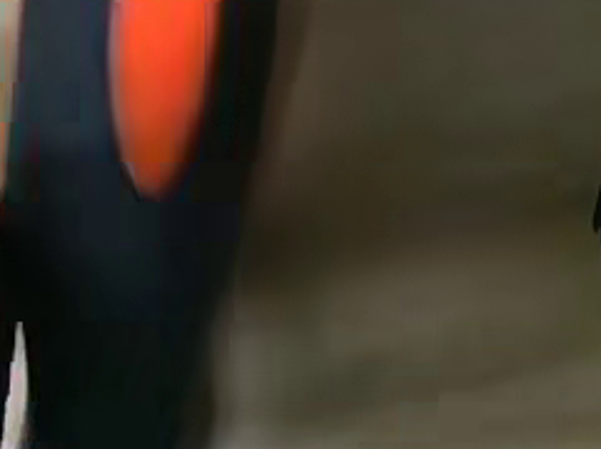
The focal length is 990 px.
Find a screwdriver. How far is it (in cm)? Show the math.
Location: (128, 150)
Edge pixels: (6, 181), (242, 201)
Apparent span = sqrt((242 - 6)^2 + (201 - 181)^2) = 237 px
Physical span: about 2.3 cm
Distance = focal length * physical span / apparent span = 990 * 2.3 / 237 = 9.6 cm
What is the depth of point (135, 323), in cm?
9.4
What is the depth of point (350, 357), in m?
0.115
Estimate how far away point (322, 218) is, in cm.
11.4
